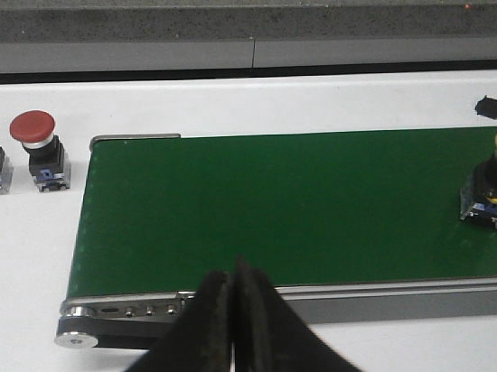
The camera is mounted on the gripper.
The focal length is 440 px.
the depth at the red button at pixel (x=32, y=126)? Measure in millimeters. It's roughly 392 mm from the lens.
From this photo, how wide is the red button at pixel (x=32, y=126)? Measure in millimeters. About 37 mm.
